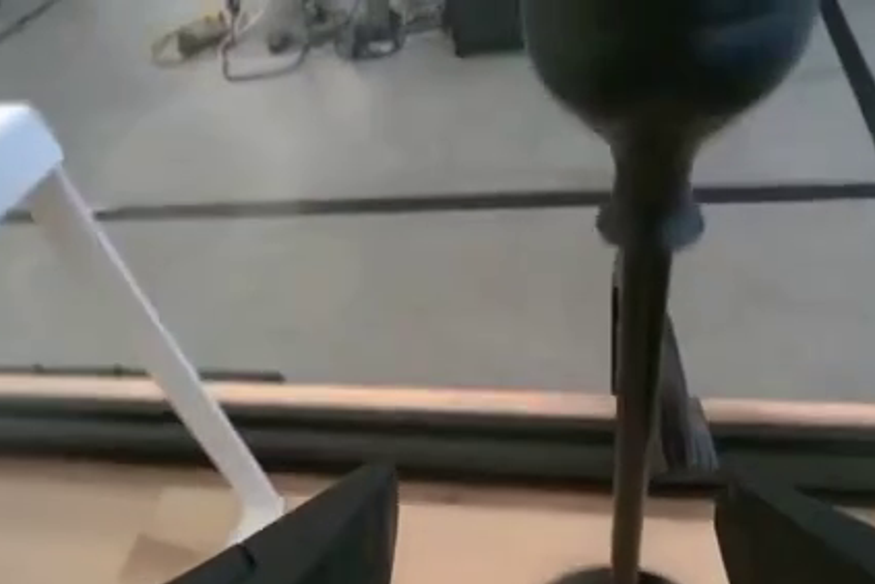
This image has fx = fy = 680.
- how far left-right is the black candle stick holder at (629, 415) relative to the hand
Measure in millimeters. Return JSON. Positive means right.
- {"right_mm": 8}
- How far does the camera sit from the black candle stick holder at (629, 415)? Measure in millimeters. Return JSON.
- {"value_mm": 95}
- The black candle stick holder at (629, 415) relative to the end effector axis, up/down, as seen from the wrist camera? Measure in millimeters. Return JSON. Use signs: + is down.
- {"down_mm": -17}
